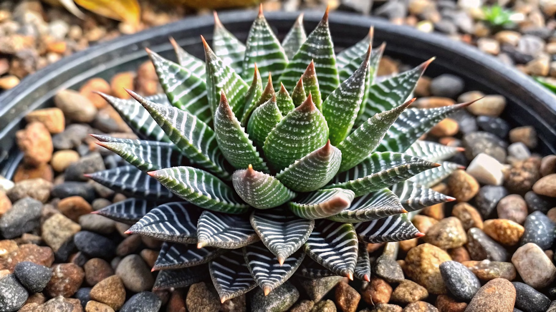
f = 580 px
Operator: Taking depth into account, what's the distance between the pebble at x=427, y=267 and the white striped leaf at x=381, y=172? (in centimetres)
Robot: 4.7 cm
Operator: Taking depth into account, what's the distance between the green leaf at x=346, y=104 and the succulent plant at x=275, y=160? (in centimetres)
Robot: 2.8 cm
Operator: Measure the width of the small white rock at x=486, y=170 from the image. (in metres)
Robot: 0.011 m
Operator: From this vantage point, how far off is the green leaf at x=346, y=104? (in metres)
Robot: 0.179 m
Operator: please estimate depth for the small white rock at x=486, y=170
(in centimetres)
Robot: 22.2 cm
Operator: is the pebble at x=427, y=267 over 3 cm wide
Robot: no
